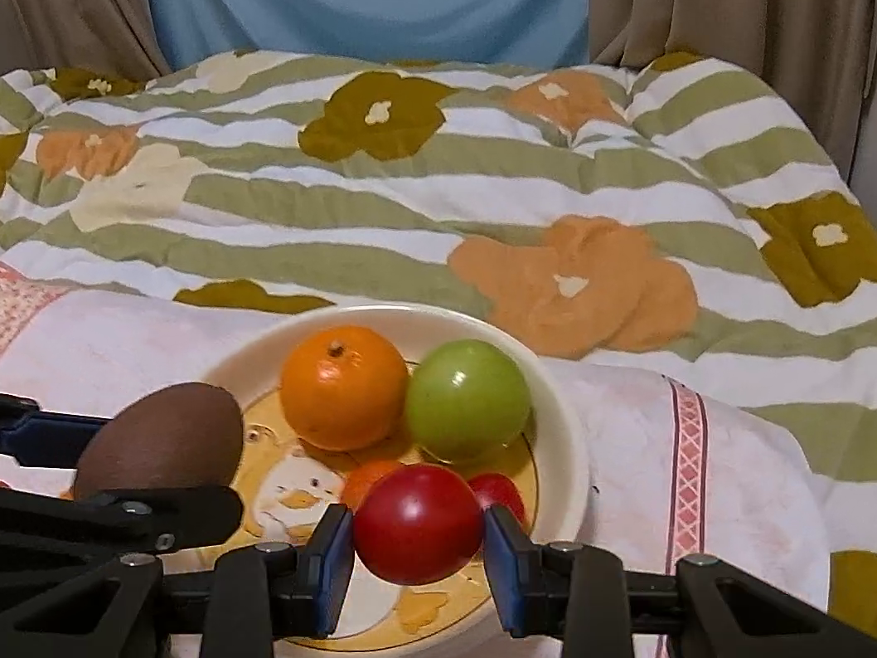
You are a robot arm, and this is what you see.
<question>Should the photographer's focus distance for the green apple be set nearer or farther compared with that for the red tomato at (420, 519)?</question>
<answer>farther</answer>
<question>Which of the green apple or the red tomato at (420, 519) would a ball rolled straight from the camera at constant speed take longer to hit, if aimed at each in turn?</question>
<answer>the green apple</answer>
